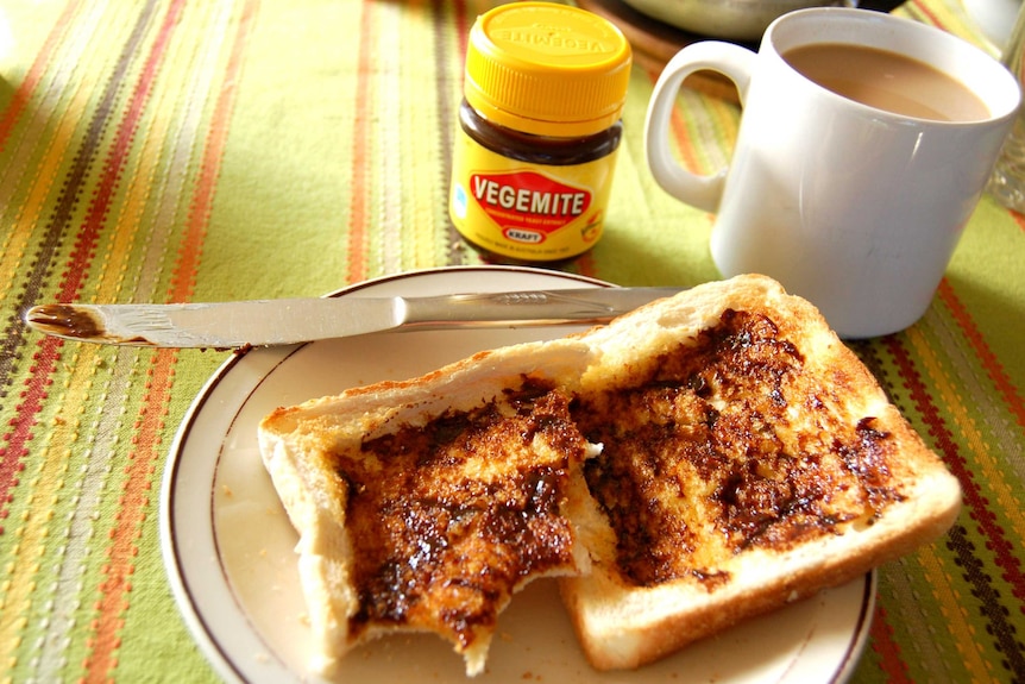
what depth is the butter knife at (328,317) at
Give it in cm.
36.2
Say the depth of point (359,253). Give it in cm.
42.9
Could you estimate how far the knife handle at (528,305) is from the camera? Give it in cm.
37.9
